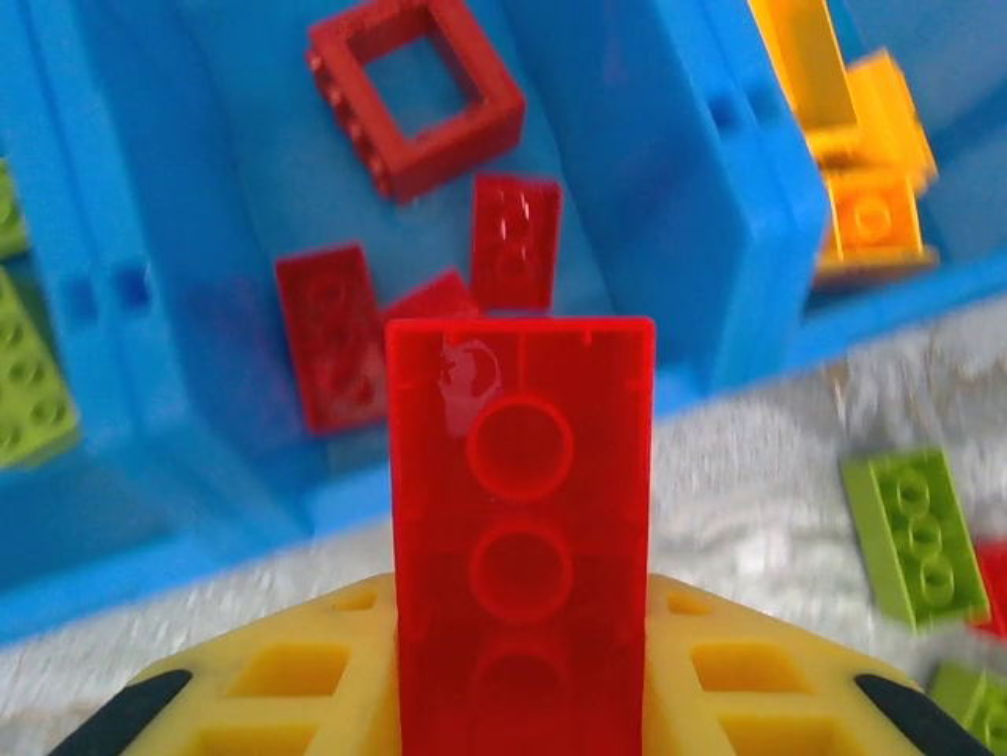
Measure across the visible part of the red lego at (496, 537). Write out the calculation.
Physical size ≈ 2.9 cm
Edge pixels: (394, 537), (647, 537)
Apparent size = 647 - 394 = 253 px
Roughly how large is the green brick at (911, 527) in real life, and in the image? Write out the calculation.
Physical size ≈ 6.4 cm
Edge pixels: (893, 456), (937, 622)
Apparent size = √((937 - 893)² + (622 - 456)²) = 172 px
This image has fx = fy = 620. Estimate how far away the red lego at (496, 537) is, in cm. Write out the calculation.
Depth = focal length × physical size / apparent size = 620 × 2.9 / 253 = 7.1 cm
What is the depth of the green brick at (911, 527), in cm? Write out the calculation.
Depth = focal length × physical size / apparent size = 620 × 6.4 / 172 = 23.1 cm
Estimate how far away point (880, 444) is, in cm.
25.6
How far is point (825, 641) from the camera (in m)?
0.07
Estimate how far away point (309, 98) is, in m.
0.25
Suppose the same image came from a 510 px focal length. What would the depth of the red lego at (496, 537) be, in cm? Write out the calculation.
Depth = focal length × physical size / apparent size = 510 × 2.9 / 253 = 5.8 cm
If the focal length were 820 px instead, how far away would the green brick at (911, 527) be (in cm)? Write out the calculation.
Depth = focal length × physical size / apparent size = 820 × 6.4 / 172 = 30.5 cm
